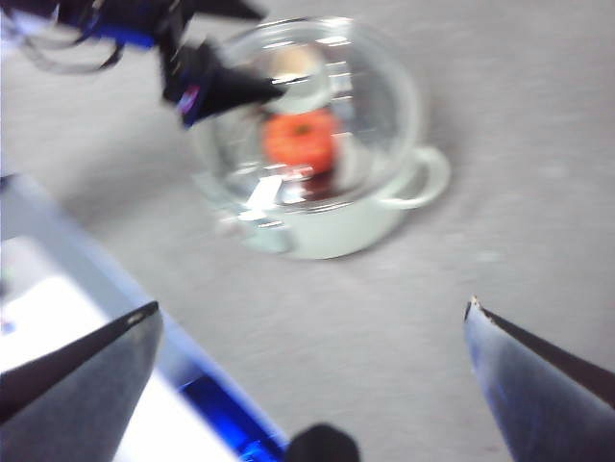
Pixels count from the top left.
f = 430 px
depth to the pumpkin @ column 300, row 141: 18.0 inches.
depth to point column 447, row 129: 22.4 inches.
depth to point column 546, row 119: 22.1 inches.
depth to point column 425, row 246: 19.9 inches.
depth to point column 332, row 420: 17.3 inches.
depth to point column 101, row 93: 25.6 inches.
